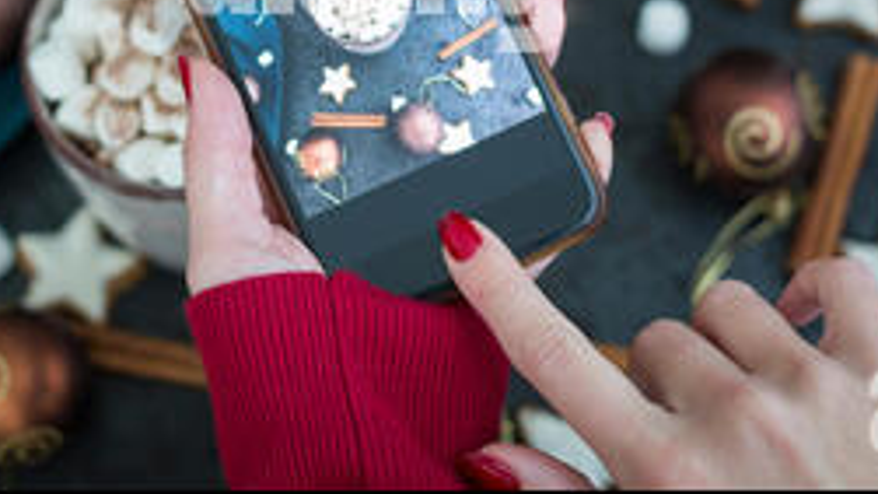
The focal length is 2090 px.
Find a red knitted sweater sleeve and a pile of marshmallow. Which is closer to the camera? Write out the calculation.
Red knitted sweater sleeve: at (344, 383), depth: about 56.3 cm
Pile of marshmallow: at (120, 64), depth: about 62.6 cm
Depths: 56.3 < 62.6
Closer to the camera: red knitted sweater sleeve
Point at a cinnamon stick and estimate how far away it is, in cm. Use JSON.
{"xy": [841, 159], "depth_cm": 68.1}
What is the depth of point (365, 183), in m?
0.602
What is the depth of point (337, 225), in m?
0.598
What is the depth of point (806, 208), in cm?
67.7
